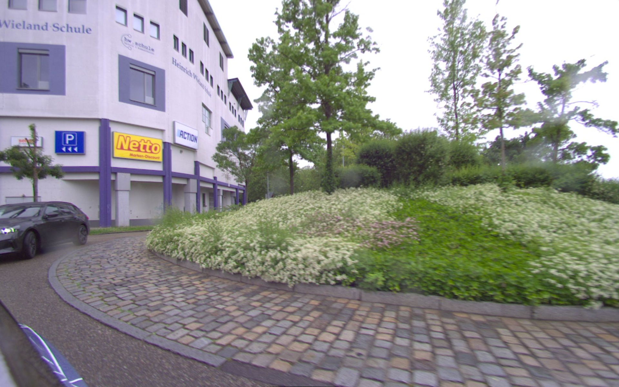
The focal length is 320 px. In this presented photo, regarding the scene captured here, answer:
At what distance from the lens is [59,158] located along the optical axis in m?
23.1

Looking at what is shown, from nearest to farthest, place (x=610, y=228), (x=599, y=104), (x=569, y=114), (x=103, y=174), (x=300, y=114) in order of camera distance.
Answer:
(x=610, y=228), (x=300, y=114), (x=599, y=104), (x=569, y=114), (x=103, y=174)

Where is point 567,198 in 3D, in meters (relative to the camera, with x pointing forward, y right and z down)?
(7.13, 5.83, 0.12)

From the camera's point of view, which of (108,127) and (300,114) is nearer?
(300,114)

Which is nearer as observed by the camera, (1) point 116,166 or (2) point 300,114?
(2) point 300,114

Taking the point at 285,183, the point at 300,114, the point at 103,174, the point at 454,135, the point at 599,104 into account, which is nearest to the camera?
the point at 300,114

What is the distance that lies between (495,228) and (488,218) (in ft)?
1.43

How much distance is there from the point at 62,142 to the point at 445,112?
25.7m

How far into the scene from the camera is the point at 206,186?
42.7 metres

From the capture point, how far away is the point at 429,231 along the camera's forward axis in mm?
5772

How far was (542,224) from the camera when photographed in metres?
5.51

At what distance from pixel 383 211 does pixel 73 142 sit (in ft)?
82.4

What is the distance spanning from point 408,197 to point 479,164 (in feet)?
16.1

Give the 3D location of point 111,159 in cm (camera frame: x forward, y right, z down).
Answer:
(2389, -1437, -240)

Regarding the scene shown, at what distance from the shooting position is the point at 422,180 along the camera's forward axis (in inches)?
368

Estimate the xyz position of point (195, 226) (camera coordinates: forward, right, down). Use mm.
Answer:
(6865, -2333, 717)

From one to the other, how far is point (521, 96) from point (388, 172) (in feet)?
15.3

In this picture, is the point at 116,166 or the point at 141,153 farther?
the point at 141,153

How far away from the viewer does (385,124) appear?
876cm

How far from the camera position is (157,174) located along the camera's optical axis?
27.2 metres

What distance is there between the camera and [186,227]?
6952mm

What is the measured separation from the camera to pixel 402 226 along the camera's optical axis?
5.67 metres

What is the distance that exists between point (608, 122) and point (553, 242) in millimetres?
9394
